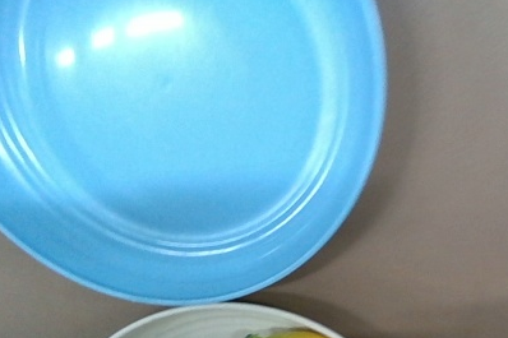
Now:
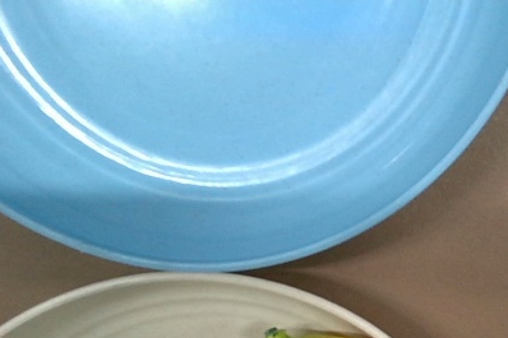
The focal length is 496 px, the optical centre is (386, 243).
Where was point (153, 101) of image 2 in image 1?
[159, 197]
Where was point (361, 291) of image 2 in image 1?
[316, 296]
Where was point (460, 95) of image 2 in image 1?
[346, 169]
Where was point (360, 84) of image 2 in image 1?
[286, 167]
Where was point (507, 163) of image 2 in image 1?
[396, 200]
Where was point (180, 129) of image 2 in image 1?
[179, 212]
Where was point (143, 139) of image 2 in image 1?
[157, 222]
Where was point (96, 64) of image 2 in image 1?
[119, 180]
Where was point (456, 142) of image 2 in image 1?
[347, 201]
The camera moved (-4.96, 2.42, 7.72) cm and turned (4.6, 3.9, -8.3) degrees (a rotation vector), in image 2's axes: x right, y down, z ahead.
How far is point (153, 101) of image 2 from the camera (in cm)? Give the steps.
Match in image 1: (159, 197)
Lens distortion: small
Without the rotation = (159, 197) rotated by (-4.6, -3.9, 8.3) degrees = (125, 200)
Shift in y = 200 - 101 = 99 px
Pixels from centre = 200 - 243 = -43 px
Depth = (focal length * move down - pixels from centre * move ahead) / shift = (496 * 2.42 - (-43) * 7.72) / 99 = (1200.32 - (-331.96)) / 99 = 1532.28 / 99 = 15.5 cm
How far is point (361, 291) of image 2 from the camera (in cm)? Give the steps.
Match in image 1: (316, 296)
Lens distortion: small
Without the rotation = (316, 296) rotated by (-4.6, -3.9, 8.3) degrees = (270, 324)
Shift in x = 270 - 361 = -91 px
Pixels from centre = 270 - 386 = -116 px
Depth = (focal length * move right - pixels from centre * move ahead) / shift = (496 * (-4.96) - (-116) * 7.72) / (-91) = (-2460.16 - (-895.52)) / (-91) = -1564.64 / (-91) = 17.2 cm
